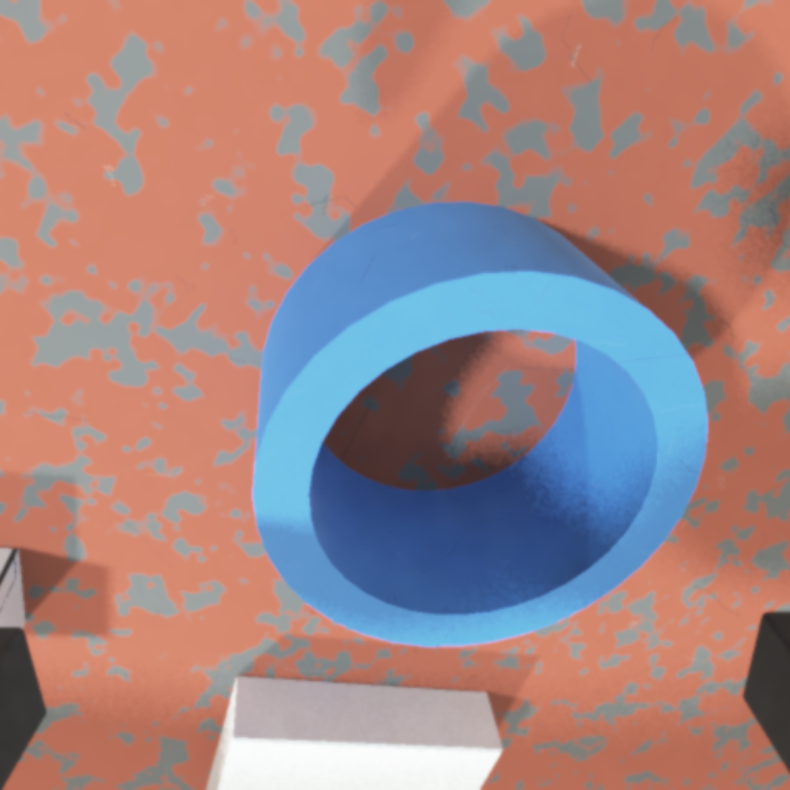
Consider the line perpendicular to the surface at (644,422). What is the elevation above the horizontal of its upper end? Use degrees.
0
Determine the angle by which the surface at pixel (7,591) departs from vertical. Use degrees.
1
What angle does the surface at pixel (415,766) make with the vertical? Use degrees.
90
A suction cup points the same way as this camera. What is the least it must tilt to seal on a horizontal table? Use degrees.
31
